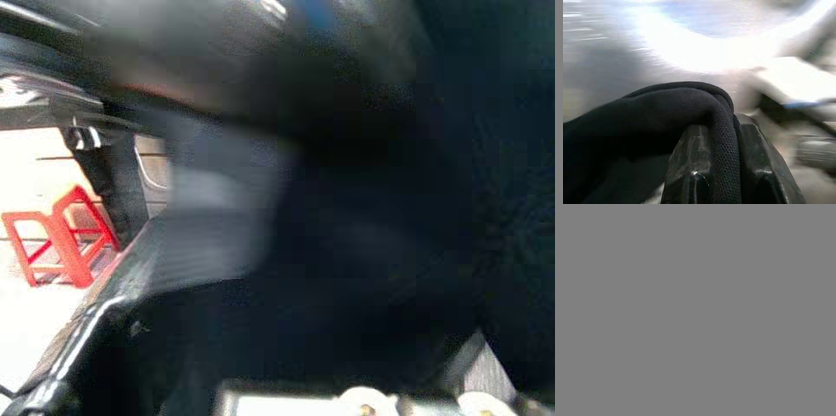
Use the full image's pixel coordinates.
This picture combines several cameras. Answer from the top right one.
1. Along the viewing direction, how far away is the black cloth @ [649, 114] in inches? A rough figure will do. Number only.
3
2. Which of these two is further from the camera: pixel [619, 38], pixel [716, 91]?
pixel [619, 38]
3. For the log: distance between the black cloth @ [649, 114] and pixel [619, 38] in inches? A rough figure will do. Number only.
5
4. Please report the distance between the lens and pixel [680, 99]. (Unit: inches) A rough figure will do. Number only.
3
